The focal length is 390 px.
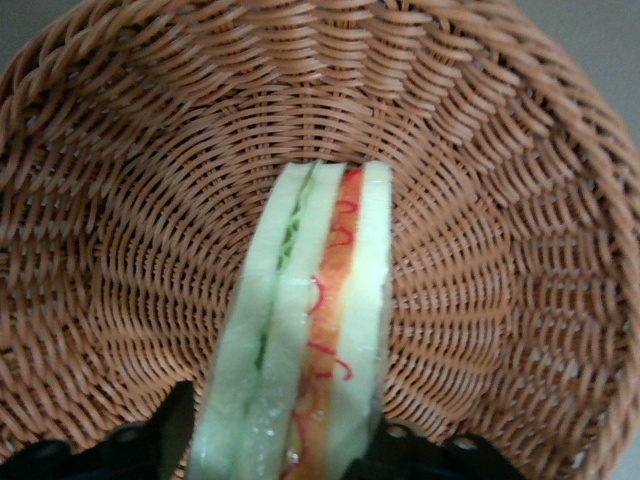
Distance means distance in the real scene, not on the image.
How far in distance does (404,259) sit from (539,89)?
0.091 metres

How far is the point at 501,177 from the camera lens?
17.4 centimetres

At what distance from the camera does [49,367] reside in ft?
0.611

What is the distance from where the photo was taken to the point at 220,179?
184 millimetres

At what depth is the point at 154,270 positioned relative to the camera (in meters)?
0.193

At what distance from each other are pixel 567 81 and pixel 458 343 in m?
0.127

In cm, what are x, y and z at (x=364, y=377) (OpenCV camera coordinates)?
(1.3, 4.0, 11.8)

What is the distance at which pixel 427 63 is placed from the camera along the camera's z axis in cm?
15.0

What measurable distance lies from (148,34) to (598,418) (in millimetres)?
235

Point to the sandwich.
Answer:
(300, 340)

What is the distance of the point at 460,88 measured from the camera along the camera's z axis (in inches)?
6.09

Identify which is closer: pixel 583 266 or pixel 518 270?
pixel 583 266

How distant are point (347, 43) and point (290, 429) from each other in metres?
0.140

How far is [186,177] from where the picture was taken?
7.22 inches

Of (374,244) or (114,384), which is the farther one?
(114,384)

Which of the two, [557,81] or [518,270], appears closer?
[557,81]

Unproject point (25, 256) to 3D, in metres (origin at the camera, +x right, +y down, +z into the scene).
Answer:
(-0.131, 0.005, 0.169)

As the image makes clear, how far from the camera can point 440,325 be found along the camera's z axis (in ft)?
0.651
